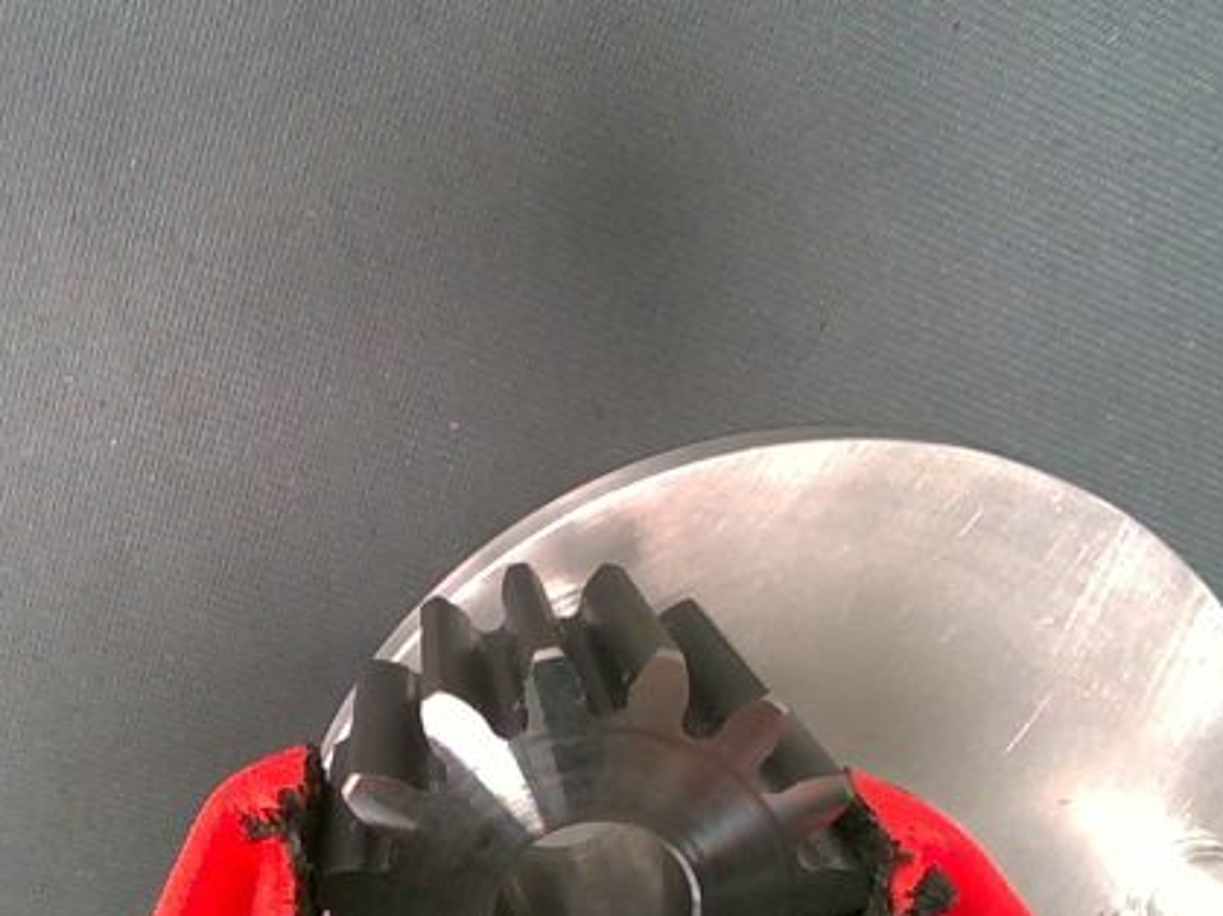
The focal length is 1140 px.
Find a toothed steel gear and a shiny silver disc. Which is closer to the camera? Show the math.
Toothed steel gear: at (579, 856), depth ≈ 8.5 cm
Shiny silver disc: at (988, 643), depth ≈ 13.4 cm
Compare the depths: 8.5 < 13.4
Answer: toothed steel gear
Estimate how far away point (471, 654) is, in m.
0.093
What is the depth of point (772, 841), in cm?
8.2
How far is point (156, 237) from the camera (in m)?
0.124
